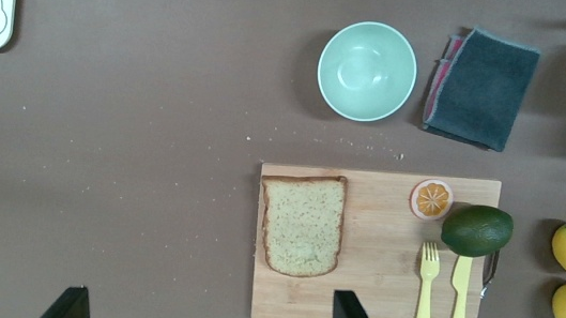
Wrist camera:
The fingertips would draw level with the slice at (305, 206) after a forward move of 38.9 cm.
Relative to the gripper, the slice at (305, 206) is on the right.
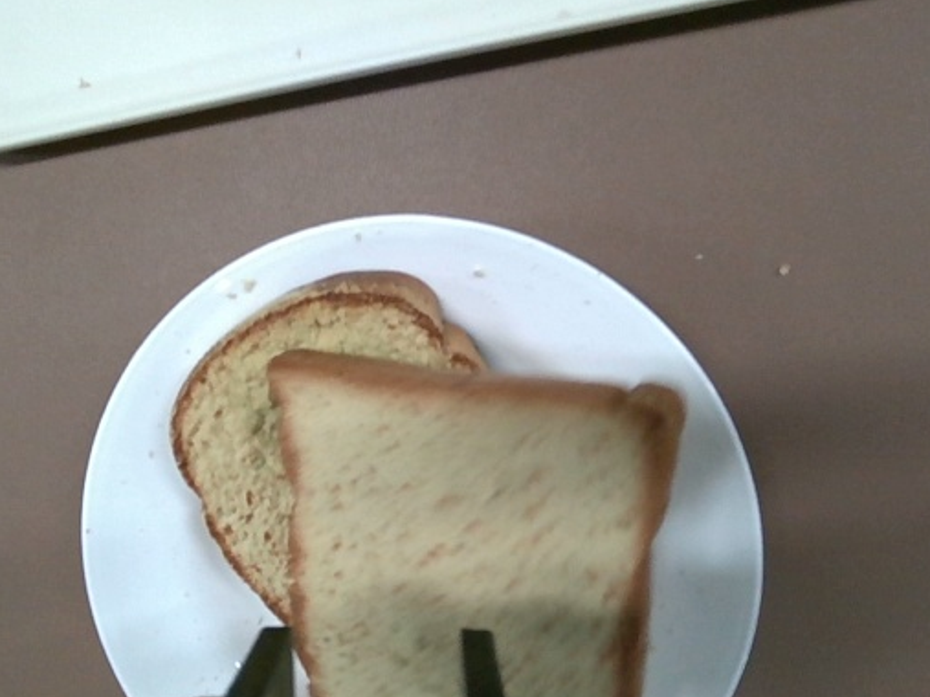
The fingertips would draw level with the white plate at (178, 620) after a forward move of 9.2 cm.
Relative to the gripper, the slice at (468, 501) is on the right.
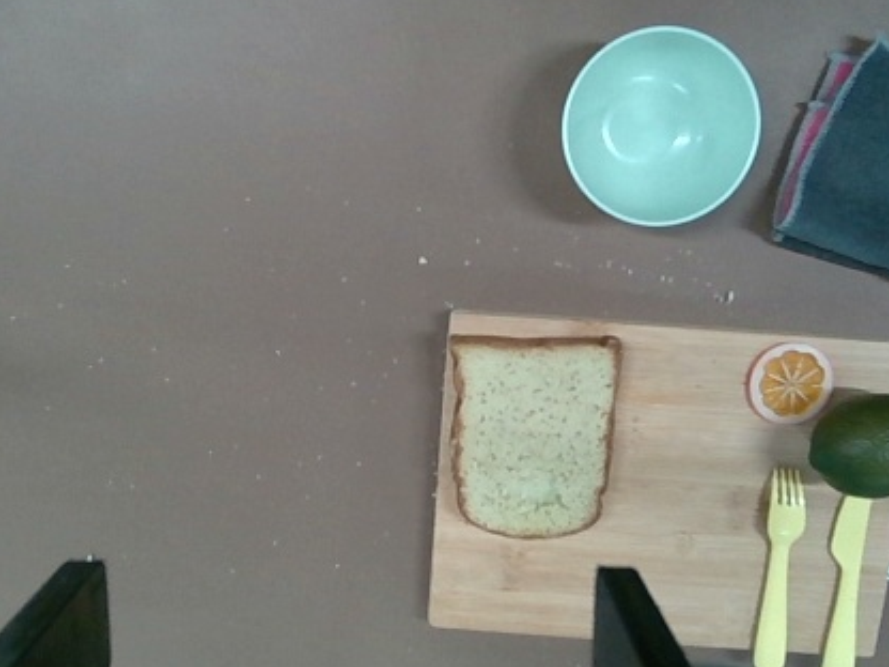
The fingertips would draw level with the slice at (533, 398) after a forward move of 38.7 cm.
Relative to the gripper, the slice at (533, 398) is on the right.
